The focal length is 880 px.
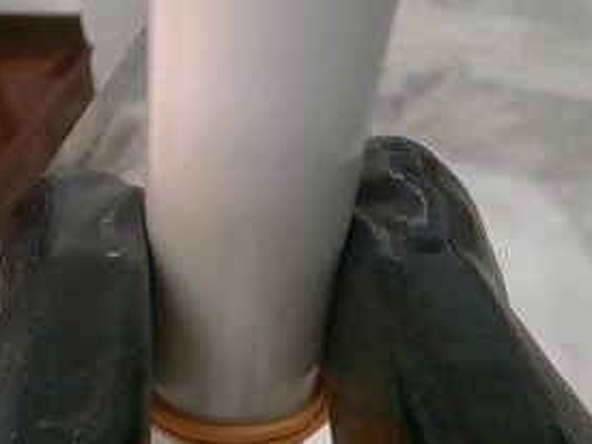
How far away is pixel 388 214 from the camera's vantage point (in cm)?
8.7

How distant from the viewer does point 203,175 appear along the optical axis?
75 millimetres

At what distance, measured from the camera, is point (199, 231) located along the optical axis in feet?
0.258

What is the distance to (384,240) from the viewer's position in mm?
83

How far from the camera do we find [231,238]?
0.078 m

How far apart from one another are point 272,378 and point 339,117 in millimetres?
30

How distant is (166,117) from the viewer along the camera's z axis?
0.075 metres

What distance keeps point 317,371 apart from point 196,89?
0.038 m

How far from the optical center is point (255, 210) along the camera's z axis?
0.252 ft

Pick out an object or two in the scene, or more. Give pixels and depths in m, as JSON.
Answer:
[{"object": "broom handle", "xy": [261, 63], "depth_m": 0.068}]

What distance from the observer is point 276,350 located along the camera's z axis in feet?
0.290

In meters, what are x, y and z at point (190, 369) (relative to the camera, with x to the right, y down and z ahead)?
(-0.011, 0.015, 0.089)

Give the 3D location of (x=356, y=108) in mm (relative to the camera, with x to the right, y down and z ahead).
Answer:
(5, -10, 76)

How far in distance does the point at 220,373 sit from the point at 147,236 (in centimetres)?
1.6
